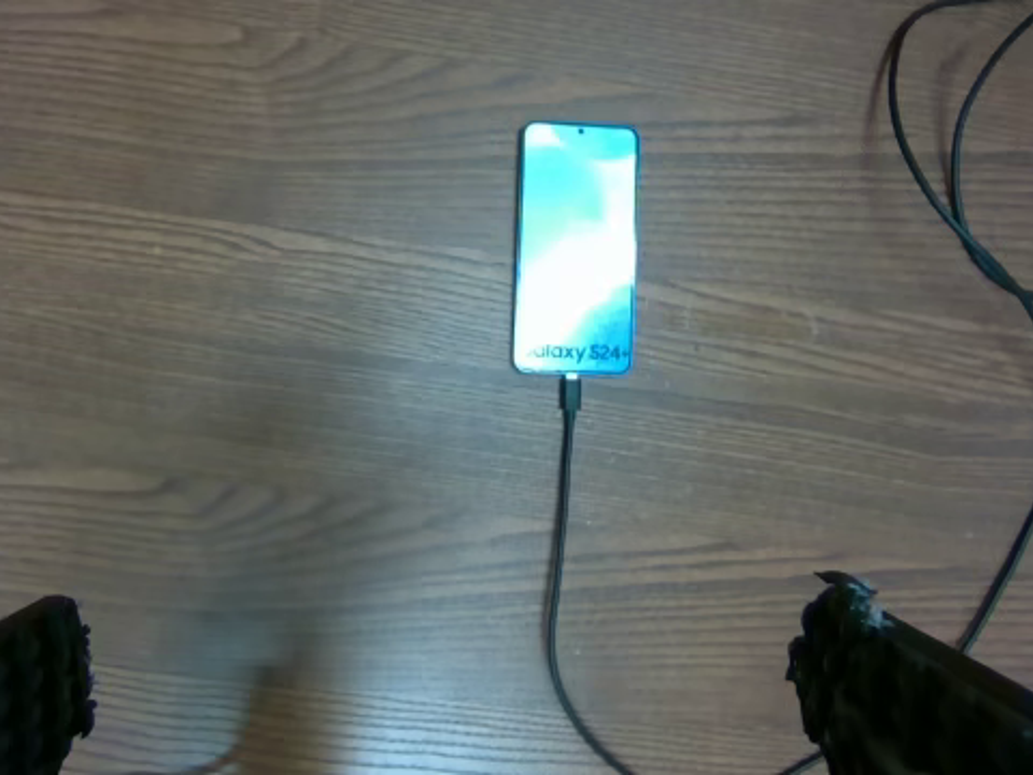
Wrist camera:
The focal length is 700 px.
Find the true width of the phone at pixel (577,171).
0.075 meters
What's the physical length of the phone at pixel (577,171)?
0.156 meters
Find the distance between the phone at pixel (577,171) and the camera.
0.439 meters
